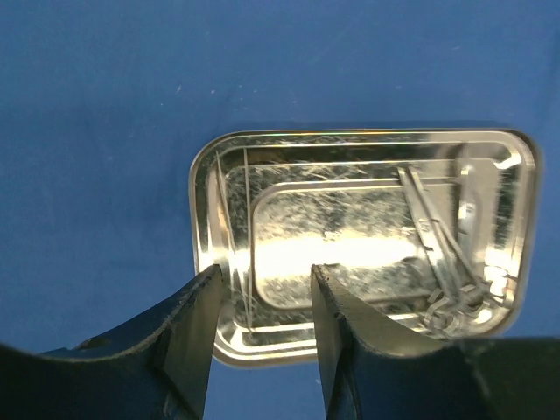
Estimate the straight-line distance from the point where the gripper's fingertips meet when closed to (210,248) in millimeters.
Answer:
88

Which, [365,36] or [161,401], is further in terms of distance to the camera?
[365,36]

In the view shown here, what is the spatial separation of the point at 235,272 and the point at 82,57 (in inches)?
6.28

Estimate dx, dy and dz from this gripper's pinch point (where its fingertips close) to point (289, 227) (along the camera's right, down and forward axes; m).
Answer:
(0.011, -0.014, 0.085)

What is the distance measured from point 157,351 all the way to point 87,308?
7.66 inches

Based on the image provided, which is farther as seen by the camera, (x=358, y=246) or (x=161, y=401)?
(x=358, y=246)

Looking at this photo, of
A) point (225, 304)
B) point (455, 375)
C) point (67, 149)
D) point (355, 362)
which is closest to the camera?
point (455, 375)

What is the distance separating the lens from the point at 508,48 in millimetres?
229

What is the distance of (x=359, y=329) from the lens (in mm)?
78

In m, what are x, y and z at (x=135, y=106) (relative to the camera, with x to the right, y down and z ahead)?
(-0.090, -0.064, 0.203)

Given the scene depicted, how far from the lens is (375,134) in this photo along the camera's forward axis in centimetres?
22.4

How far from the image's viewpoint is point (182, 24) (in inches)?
7.78

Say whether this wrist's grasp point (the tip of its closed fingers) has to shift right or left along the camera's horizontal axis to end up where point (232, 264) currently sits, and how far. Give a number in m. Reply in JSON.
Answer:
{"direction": "left", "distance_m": 0.028}

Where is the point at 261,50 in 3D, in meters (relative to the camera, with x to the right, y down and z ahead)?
(-0.015, -0.099, 0.206)

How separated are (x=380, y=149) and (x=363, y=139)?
0.014m

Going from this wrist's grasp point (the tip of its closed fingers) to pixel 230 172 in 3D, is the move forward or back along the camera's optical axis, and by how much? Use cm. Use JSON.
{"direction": "forward", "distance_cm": 7.1}

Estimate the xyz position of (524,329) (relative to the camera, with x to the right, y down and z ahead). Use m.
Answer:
(0.201, 0.098, 0.284)

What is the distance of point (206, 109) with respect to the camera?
0.685 ft

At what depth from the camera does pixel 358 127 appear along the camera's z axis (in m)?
0.225

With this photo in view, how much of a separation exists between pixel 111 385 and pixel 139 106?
18.8 centimetres

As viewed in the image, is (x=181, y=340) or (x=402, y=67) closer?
(x=181, y=340)

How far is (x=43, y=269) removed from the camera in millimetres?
216

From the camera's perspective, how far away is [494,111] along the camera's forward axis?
0.775ft

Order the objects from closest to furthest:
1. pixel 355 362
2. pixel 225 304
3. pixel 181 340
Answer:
pixel 355 362 < pixel 181 340 < pixel 225 304

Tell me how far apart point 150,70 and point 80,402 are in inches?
7.72

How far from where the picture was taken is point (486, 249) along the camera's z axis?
0.846 feet

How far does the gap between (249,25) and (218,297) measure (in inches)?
6.34
